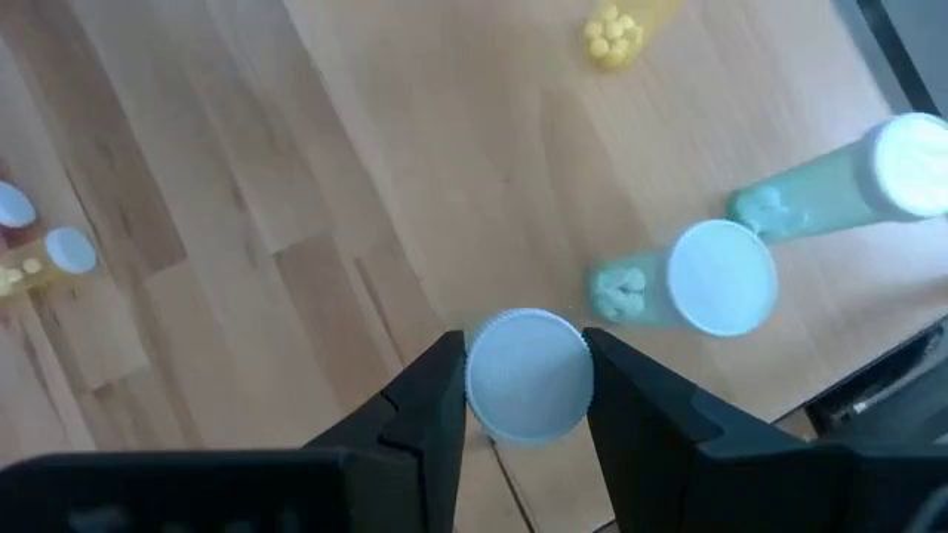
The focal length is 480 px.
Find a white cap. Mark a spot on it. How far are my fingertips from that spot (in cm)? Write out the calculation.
Where the fingertips would meet: at (530, 348), depth: about 10.9 cm
White cap: at (528, 376), depth: about 9.3 cm
Forward = object depth - fingertip depth = 9.3 - 10.9 = -1.6 cm
Right of the fingertips: about -0.2 cm
Down from the fingertips: about 0.3 cm
Distance = sqrt(forward^2 + right^2 + down^2) = sqrt((-1.6)^2 + (-0.2)^2 + 0.3^2) = 1.6 cm
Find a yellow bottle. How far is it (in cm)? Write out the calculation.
Location: (54, 258)
Edge pixels: (37, 240), (50, 282)
Size in pixels = sqrt((50 - 37)^2 + (282 - 240)^2) = 44 px
True size: about 2.5 cm
Depth = focal length * true size / size in pixels = 480 * 2.5 / 44 = 27.3 cm
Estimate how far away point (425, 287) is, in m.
0.160
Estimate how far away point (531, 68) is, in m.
0.171
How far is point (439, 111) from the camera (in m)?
0.166
